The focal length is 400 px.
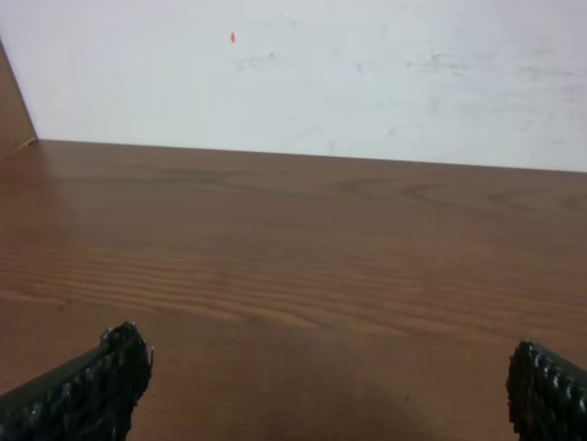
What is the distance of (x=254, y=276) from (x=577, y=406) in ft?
1.06

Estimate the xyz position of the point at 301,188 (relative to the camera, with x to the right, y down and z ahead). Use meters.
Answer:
(0.012, -0.043, 0.529)

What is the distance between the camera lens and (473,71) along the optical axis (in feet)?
1.69

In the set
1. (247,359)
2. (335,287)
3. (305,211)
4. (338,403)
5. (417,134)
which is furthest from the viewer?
(417,134)

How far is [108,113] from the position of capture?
645 mm

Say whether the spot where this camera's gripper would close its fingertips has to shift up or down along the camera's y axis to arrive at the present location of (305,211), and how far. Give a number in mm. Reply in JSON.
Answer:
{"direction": "up", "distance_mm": 45}

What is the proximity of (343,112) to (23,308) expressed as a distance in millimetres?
440

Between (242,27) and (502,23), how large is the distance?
1.116 feet

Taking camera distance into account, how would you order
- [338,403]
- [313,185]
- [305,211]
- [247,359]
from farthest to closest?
1. [313,185]
2. [305,211]
3. [247,359]
4. [338,403]

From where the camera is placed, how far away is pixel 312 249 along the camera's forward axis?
16.25 inches

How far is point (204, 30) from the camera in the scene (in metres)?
0.56

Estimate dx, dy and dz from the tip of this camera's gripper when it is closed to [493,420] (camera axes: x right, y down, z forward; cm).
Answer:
(12.2, 9.6, 15.1)

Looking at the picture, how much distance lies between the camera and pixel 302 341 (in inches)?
12.20

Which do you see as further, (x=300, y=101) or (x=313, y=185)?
(x=300, y=101)

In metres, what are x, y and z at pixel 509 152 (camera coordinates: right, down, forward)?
(0.319, -0.101, 0.561)

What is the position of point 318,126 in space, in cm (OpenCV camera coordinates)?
(3.8, -14.0, 59.5)

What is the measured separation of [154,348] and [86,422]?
0.785ft

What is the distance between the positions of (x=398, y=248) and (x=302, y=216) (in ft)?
0.39

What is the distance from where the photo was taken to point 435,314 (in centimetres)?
32.8

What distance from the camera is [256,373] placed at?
28.7cm

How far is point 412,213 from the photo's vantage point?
1.533 ft

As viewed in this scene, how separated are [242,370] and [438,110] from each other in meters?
0.44

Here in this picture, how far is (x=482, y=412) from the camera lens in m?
0.25

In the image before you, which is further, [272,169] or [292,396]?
[272,169]

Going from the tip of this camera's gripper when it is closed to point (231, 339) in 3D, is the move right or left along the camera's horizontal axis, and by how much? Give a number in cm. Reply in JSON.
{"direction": "left", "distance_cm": 5.5}

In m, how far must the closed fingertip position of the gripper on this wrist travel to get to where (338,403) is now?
0.19

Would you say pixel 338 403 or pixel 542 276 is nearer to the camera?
pixel 338 403
